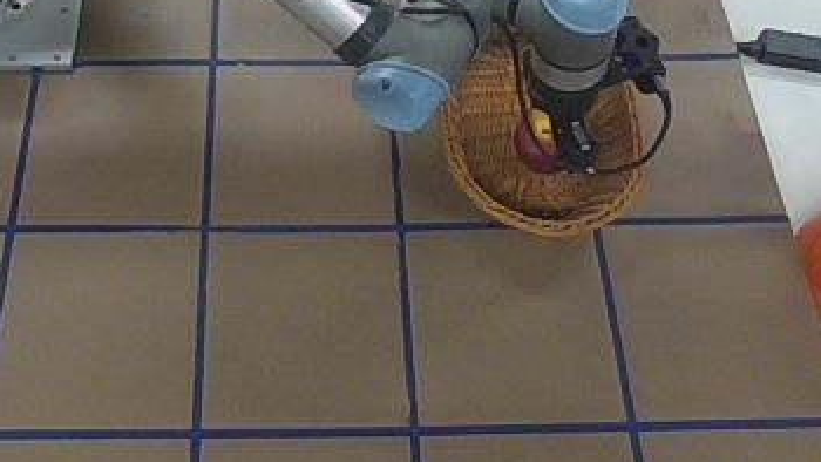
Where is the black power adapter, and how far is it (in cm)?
(789, 50), 125.5 cm
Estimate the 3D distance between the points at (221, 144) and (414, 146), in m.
0.249
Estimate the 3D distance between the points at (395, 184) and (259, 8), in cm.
32.6
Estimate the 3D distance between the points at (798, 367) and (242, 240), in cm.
65.0
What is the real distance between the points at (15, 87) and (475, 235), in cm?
63.2
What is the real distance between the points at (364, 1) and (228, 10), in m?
0.516
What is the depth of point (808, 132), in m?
1.212
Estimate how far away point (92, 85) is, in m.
1.168
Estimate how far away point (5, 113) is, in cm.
114.8
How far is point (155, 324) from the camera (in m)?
1.008
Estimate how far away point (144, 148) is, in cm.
112.0
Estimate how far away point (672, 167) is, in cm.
109.9
